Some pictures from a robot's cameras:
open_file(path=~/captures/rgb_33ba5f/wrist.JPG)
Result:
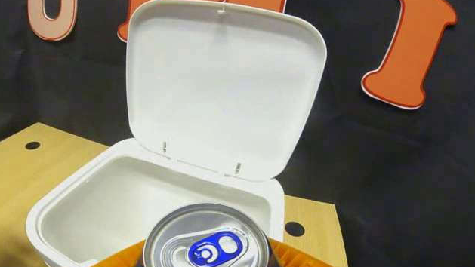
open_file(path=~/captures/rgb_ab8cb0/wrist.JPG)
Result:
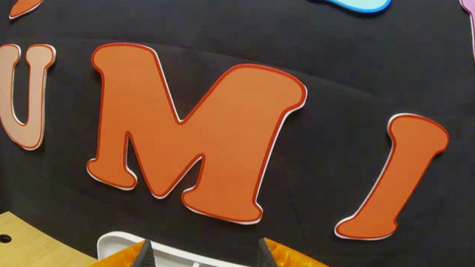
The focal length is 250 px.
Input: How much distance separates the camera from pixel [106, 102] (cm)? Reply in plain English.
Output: The depth of pixel [106, 102] is 35.7cm.
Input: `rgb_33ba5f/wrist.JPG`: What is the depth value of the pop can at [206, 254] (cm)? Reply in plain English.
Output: The camera depth at the pop can at [206, 254] is 10.9cm.
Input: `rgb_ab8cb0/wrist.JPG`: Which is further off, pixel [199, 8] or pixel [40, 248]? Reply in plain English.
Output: Between pixel [199, 8] and pixel [40, 248], the one lying at greater depth is pixel [40, 248].
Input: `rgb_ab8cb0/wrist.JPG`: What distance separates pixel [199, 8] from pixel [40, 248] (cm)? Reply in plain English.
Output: The actual distance between pixel [199, 8] and pixel [40, 248] is close to 86.2cm.
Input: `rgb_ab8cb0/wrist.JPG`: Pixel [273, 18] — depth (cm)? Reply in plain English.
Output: Pixel [273, 18] is at a depth of 31.1cm.
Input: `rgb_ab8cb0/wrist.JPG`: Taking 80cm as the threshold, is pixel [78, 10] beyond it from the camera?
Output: nope
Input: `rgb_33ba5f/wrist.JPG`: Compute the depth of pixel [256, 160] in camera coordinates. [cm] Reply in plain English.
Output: The range from the camera to pixel [256, 160] is 26.0cm.
